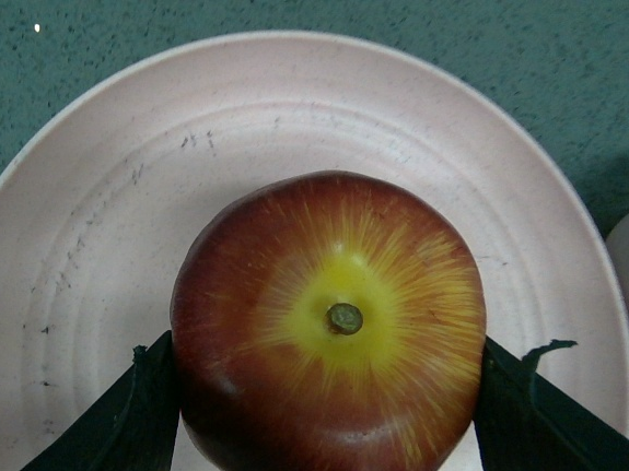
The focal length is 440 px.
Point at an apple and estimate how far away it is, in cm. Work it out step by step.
Location: (328, 308)
Opposite edges: (173, 343), (482, 343)
Apparent size = 482 - 173 = 309 px
True size ~ 6.3 cm
Depth = focal length * true size / apparent size = 440 * 6.3 / 309 = 9.0 cm
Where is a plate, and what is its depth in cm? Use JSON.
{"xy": [78, 239], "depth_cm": 15.2}
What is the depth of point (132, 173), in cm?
15.8
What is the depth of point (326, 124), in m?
0.17
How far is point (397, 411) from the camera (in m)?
0.08
